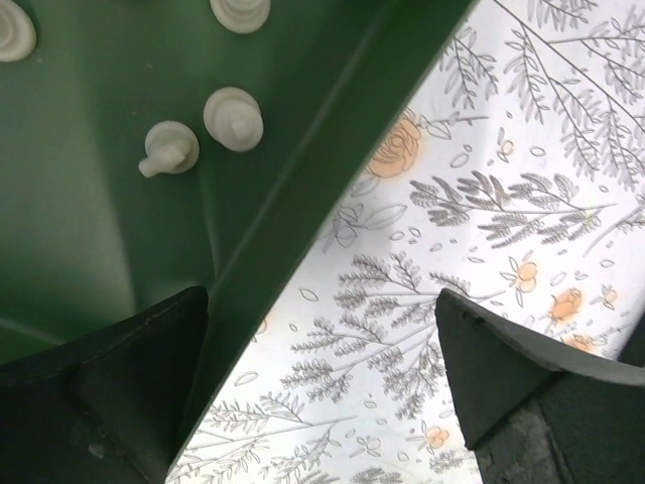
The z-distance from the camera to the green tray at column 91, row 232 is 14.6 cm.
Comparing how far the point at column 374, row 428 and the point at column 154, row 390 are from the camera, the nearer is the point at column 154, row 390.
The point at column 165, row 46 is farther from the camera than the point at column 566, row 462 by 6.1 cm.
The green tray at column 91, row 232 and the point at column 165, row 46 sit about 7.2 cm from each other.
